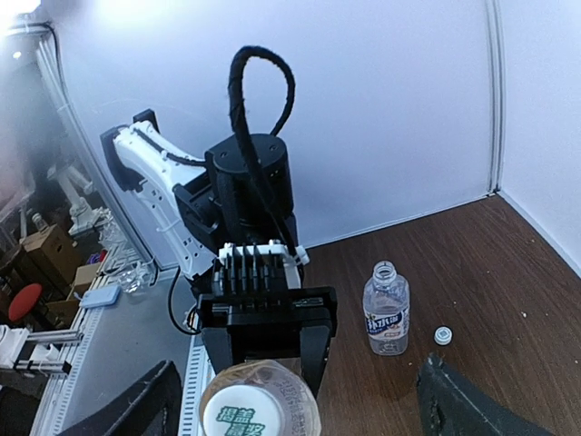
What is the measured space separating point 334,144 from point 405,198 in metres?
0.244

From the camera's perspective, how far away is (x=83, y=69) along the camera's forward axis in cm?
51.1

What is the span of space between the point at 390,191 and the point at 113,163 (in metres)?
0.617

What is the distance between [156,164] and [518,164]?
787 mm

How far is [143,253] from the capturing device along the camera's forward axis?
0.781 meters

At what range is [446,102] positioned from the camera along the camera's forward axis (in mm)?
633

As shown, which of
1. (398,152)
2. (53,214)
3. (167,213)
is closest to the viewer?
(167,213)

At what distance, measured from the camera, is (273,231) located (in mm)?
238

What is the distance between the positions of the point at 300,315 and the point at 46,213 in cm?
331.6

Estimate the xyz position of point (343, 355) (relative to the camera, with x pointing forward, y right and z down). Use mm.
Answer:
(498, 85, 243)

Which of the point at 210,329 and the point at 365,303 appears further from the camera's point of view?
the point at 365,303

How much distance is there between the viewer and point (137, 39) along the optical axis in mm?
500

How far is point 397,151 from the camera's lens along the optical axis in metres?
0.691

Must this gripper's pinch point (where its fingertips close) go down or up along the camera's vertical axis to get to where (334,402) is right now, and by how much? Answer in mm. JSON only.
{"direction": "down", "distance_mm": 243}

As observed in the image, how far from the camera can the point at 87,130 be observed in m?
0.585

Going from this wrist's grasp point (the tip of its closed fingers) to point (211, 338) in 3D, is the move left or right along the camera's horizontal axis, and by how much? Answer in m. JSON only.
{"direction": "left", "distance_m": 0.056}

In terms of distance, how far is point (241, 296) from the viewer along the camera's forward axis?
0.139 m

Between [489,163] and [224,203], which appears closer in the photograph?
[224,203]

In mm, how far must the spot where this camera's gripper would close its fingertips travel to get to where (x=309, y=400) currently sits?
46

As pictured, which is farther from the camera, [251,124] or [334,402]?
[251,124]

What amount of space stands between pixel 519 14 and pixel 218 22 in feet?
2.085

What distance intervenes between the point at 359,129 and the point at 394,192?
0.192m

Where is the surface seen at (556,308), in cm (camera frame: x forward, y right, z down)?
(41.3, 48.8, 17.2)

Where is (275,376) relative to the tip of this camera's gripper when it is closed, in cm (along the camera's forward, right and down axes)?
(3.6, -1.1, 1.9)

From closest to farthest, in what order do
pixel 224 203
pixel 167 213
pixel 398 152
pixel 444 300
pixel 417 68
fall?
pixel 224 203 → pixel 167 213 → pixel 444 300 → pixel 417 68 → pixel 398 152

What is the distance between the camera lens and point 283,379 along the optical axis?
0.420 feet

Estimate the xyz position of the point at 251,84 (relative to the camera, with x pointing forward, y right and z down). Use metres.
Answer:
(0.584, -0.087, -0.268)
